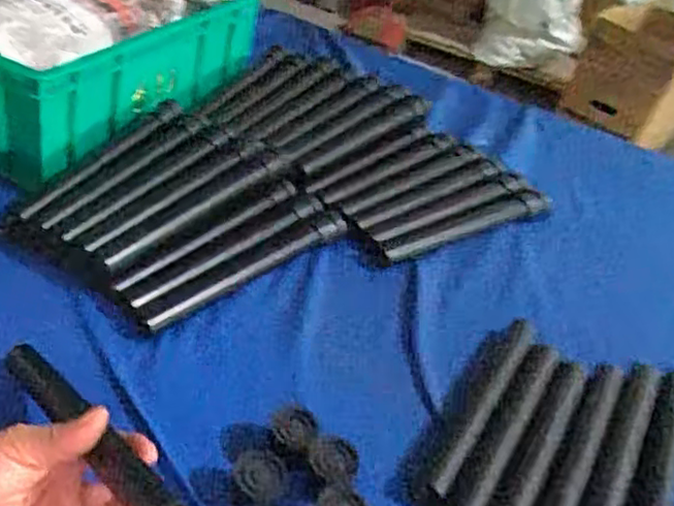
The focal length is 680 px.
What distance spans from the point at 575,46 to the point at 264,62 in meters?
1.973

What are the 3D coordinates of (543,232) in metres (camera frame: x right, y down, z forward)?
(0.223, -0.025, 0.797)

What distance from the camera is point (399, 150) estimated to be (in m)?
0.856

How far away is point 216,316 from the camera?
0.594m

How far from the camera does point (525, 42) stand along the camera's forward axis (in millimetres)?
2589

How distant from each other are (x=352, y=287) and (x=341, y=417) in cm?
16.8

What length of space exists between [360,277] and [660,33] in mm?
1991

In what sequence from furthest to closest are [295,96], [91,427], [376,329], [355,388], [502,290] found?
[295,96] > [502,290] > [376,329] > [355,388] > [91,427]

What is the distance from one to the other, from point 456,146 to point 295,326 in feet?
1.302

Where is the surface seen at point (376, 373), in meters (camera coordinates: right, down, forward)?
(0.029, 0.095, 0.574)

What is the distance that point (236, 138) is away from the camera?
746mm

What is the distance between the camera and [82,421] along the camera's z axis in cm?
38.8

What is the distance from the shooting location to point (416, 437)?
539 millimetres

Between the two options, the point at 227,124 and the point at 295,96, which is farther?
the point at 295,96

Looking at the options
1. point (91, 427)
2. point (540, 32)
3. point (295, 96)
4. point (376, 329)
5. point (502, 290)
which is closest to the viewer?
point (91, 427)

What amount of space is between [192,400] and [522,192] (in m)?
0.482

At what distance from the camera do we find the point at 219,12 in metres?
0.800

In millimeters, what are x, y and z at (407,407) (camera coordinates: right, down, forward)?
(51, 117, 556)

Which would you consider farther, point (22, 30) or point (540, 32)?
point (540, 32)

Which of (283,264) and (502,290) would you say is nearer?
(283,264)

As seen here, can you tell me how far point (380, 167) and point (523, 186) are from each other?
16.6 centimetres

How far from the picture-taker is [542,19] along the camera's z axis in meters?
2.445

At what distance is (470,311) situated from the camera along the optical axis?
27.43 inches
